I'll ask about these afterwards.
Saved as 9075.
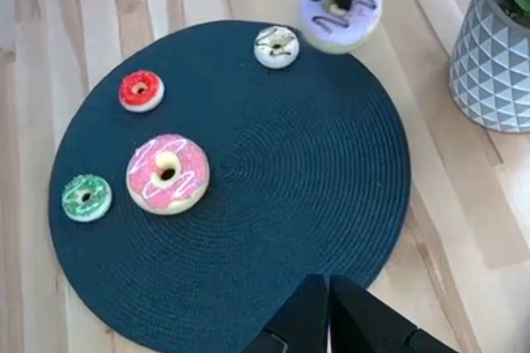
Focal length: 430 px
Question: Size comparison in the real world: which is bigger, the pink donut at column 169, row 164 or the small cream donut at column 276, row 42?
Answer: The pink donut

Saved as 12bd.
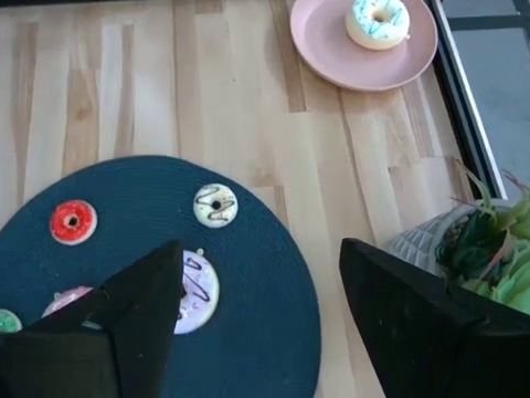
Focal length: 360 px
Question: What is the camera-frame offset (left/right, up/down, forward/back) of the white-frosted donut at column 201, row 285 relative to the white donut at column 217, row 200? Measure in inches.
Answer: 0.5 inches to the left; 3.3 inches down; 1.7 inches back

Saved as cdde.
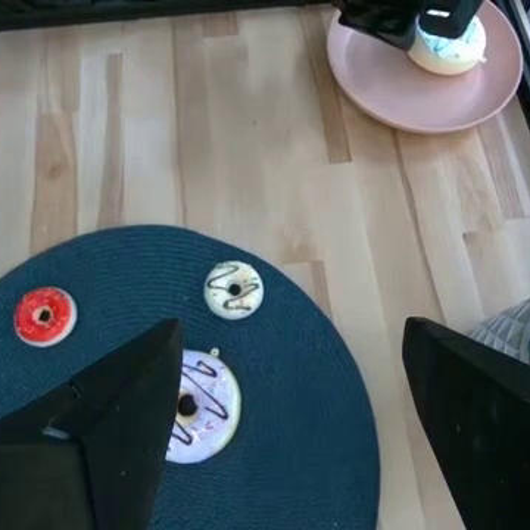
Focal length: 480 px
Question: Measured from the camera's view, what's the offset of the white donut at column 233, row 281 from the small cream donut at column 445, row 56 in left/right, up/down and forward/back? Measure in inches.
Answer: 7.9 inches to the left; 8.5 inches down; 2.2 inches back

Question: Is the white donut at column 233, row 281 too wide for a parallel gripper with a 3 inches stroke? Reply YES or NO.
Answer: NO

